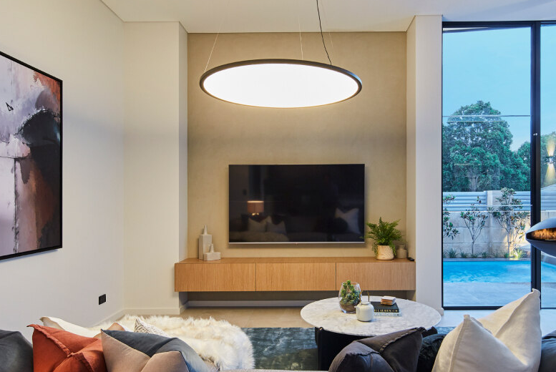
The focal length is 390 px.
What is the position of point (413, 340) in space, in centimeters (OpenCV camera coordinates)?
(42, 48, 116)

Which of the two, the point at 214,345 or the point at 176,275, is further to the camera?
the point at 176,275

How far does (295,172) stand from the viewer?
14.2ft

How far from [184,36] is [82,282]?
2735 mm

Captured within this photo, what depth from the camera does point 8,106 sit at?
2.65 m

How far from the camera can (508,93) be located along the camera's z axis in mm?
4021

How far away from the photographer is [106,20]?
3.97m

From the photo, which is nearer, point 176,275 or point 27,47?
point 27,47

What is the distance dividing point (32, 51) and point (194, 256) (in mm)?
2408

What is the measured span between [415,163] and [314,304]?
190 cm

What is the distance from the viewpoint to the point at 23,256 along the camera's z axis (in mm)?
2739

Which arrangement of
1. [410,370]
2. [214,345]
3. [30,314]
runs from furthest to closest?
[30,314] > [214,345] > [410,370]

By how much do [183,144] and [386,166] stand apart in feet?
7.34

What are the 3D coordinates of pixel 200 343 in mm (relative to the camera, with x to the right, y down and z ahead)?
(-411, 858, 2116)

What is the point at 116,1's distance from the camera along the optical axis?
12.7 feet

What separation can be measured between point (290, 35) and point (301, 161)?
1388mm

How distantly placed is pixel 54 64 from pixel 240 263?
2317 mm

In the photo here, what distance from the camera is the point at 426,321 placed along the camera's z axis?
2363 mm

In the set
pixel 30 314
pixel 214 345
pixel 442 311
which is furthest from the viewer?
pixel 442 311

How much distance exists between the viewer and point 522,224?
12.9 feet

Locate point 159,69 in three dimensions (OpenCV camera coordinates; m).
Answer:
(-1.20, -1.19, 4.26)

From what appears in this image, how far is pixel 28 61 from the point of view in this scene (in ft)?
9.51

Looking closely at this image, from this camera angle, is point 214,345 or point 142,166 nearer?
point 214,345
